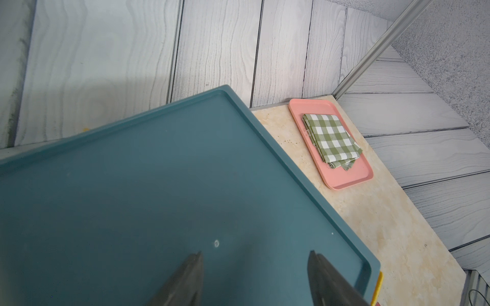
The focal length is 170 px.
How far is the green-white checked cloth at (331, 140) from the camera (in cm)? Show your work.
Physical size ≈ 19.6 cm
Edge pixels: (312, 114), (351, 166)
Size in the image = sqrt((351 - 312)^2 + (166 - 114)^2) = 65 px
Depth = focal length * physical size / size in the image = 170 * 19.6 / 65 = 51.3 cm
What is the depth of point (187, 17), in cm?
25.4
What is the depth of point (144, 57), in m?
0.264
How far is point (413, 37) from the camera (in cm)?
53.1
